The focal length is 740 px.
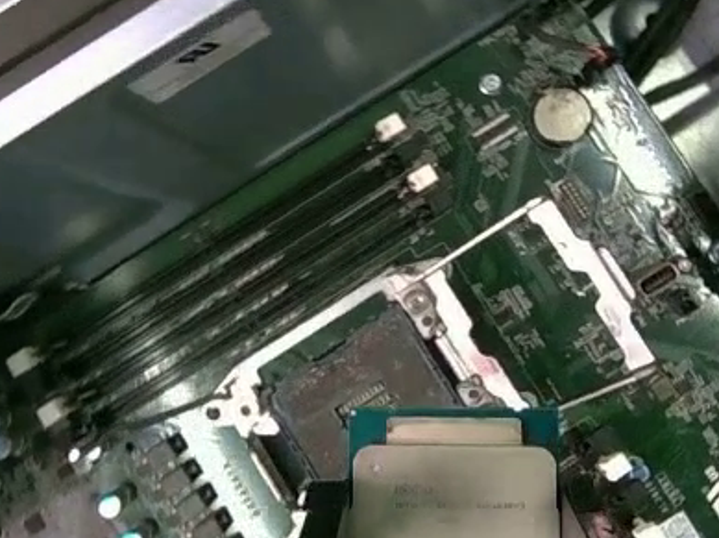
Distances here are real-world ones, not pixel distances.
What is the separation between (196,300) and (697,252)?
179 millimetres

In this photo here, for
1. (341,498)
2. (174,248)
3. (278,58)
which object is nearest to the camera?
(341,498)

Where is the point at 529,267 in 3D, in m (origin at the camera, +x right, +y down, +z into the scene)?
(0.060, -0.001, 0.258)

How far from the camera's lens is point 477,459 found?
0.152 meters

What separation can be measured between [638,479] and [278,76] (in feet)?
0.553

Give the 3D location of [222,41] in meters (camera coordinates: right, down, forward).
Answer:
(-0.029, -0.048, 0.153)

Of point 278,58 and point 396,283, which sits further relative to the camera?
point 396,283

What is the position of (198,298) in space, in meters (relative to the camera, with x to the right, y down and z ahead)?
(-0.057, 0.010, 0.266)

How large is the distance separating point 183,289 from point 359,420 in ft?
0.423

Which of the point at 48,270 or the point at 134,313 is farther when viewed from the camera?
the point at 134,313

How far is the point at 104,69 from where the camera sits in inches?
4.60

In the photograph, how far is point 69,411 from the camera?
255 millimetres

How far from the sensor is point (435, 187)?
0.245m

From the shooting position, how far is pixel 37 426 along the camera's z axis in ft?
0.895

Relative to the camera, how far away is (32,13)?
0.383 ft

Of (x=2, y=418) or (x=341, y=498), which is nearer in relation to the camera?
(x=341, y=498)

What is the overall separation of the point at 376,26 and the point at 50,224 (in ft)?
0.342

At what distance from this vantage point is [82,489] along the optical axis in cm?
27.1

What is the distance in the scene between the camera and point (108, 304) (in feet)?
0.884

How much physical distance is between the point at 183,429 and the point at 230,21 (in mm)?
164

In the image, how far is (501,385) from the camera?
250 mm

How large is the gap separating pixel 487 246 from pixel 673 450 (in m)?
0.096

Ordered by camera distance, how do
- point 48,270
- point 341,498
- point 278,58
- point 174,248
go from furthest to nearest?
point 174,248
point 48,270
point 278,58
point 341,498
